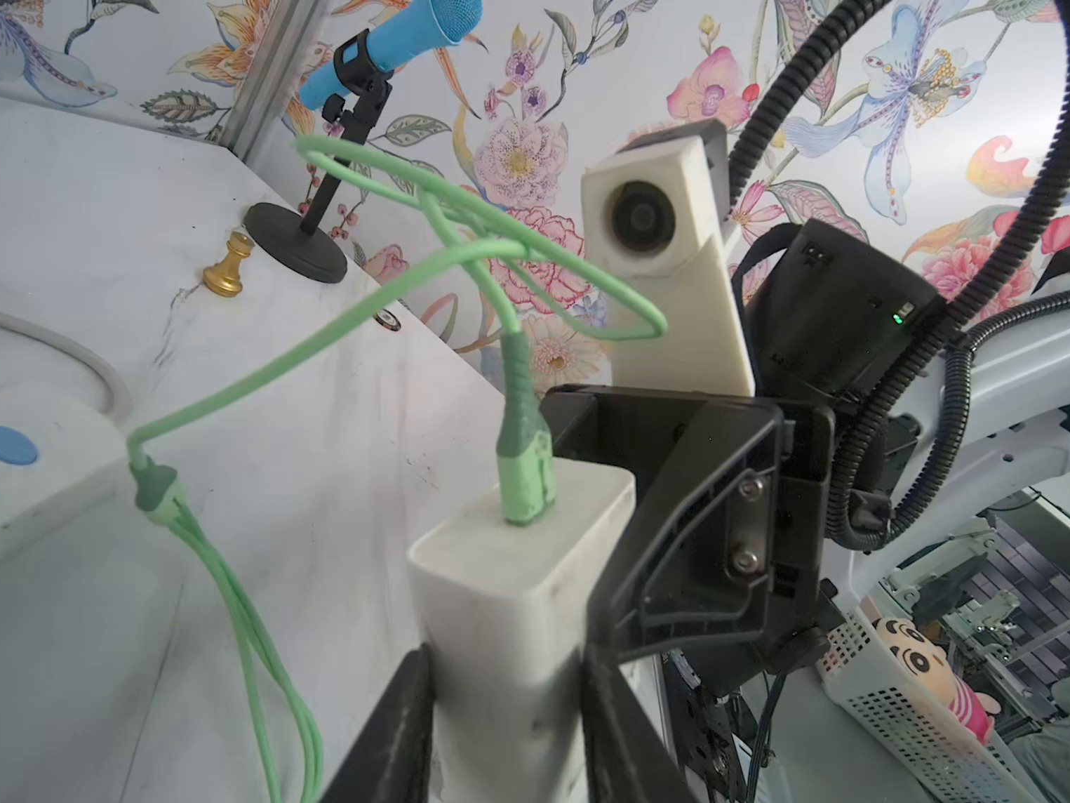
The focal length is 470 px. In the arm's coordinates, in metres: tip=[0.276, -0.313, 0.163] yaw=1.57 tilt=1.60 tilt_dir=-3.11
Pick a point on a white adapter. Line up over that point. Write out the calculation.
White adapter: pixel (498, 584)
Where the gripper would land: (511, 678)
Offset right in the picture ~ -0.020 m
Offset up in the picture ~ -0.007 m, ignoring height (the point only appears above the landing spot because of the viewpoint)
Picture right, in the arm's axes = (cos(yaw), sin(yaw)) = (cos(1.57), sin(1.57)) = (0.001, 1.000)
Picture up, in the arm's axes = (-sin(yaw), cos(yaw)) = (-1.000, 0.001)
Move = offset right * picture right + offset up * picture up = -0.020 * (0.001, 1.000) + (-0.007) * (-1.000, 0.001) = (0.007, -0.020) m
New position = tip + move = (0.276, -0.313) + (0.007, -0.020) = (0.283, -0.333) m
Distance to move = sqrt(0.007**2 + (-0.020)**2) = 0.021 m
Lined up already (within 0.02 m)? 0.021 >= 0.02, so no
